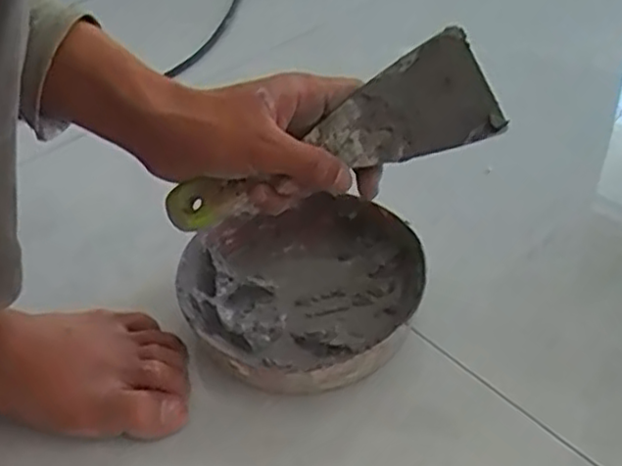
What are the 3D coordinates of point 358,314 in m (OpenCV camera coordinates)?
(0.033, 0.058, 0.502)

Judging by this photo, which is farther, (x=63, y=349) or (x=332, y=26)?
(x=332, y=26)

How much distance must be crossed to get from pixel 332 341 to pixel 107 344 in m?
0.15

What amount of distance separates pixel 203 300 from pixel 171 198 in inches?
4.14

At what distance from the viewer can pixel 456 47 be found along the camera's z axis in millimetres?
425

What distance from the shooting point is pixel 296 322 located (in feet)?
1.65

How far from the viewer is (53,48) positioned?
15.20 inches

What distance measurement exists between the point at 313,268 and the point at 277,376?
118 millimetres

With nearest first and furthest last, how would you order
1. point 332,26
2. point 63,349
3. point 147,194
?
point 63,349 → point 147,194 → point 332,26

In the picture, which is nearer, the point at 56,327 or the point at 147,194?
the point at 56,327

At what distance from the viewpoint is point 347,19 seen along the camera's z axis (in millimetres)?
1409

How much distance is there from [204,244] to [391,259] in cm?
14.2

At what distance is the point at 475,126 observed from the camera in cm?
40.4

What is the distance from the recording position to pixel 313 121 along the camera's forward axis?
0.43 m

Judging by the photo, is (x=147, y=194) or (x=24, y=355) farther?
(x=147, y=194)

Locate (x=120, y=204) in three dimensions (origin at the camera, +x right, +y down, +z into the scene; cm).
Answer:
(-17.2, -2.6, 63.8)

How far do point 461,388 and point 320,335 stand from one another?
9.9 cm

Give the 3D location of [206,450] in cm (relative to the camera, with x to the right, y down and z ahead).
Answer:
(-6.4, 13.3, 43.1)

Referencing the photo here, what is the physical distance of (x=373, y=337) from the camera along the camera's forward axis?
19.04 inches

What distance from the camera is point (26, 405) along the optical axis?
426 millimetres

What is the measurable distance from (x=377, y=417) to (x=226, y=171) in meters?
0.18

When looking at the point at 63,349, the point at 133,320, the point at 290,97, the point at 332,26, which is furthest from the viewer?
the point at 332,26

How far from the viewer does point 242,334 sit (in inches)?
19.47
